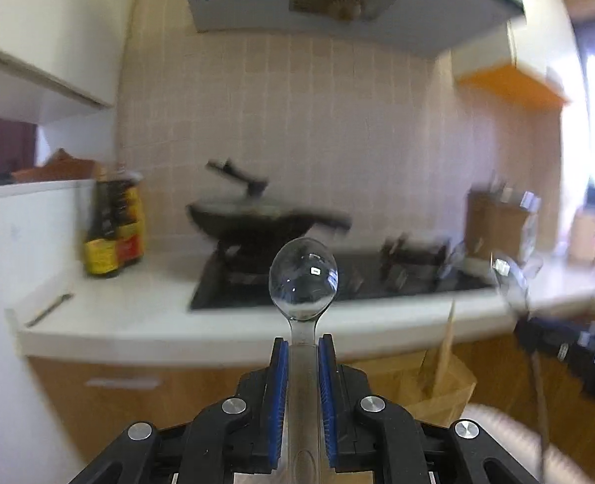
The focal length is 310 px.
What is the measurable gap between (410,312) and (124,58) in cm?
114.4

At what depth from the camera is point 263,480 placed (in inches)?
10.88

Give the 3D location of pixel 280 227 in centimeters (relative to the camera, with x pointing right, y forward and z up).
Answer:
(-3.3, 59.1, 2.8)

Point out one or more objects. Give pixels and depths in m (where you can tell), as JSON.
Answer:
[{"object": "basket", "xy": [444, 384], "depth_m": 0.278}, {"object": "clear plastic spoon", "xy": [303, 281]}]

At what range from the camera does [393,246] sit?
0.82 m

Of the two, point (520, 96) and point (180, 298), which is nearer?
point (180, 298)

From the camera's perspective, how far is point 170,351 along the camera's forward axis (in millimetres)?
408

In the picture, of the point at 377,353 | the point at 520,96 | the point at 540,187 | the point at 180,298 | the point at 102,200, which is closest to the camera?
the point at 377,353

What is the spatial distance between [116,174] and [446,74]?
4.000 ft

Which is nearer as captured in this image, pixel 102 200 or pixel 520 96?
pixel 102 200

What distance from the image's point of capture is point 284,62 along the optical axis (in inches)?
35.45

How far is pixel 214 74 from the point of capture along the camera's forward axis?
871 mm

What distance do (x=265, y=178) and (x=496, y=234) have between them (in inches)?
29.65

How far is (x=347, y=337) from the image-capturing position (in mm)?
448

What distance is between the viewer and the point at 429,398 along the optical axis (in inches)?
10.82

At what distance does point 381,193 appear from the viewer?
1043 mm

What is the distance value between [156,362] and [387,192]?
90.8 centimetres

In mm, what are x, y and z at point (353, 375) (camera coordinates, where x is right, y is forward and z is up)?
(18, 90, -42)
